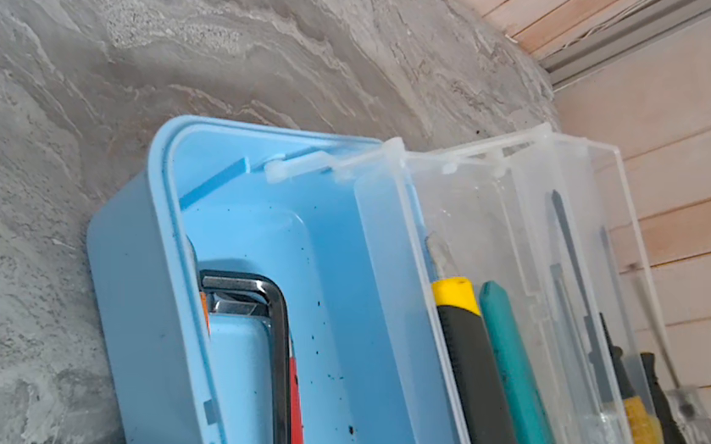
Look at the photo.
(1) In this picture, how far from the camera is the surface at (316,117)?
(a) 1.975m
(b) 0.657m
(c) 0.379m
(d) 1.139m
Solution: (c)
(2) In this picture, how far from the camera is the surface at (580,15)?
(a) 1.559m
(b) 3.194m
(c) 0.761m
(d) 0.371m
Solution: (c)
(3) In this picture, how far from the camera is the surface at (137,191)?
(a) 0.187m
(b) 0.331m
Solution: (a)
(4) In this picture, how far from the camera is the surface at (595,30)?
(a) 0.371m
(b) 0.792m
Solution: (b)
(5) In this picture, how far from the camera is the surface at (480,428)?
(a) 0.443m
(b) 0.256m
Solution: (b)
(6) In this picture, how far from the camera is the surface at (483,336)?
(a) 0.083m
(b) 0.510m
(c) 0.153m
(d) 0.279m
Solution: (d)
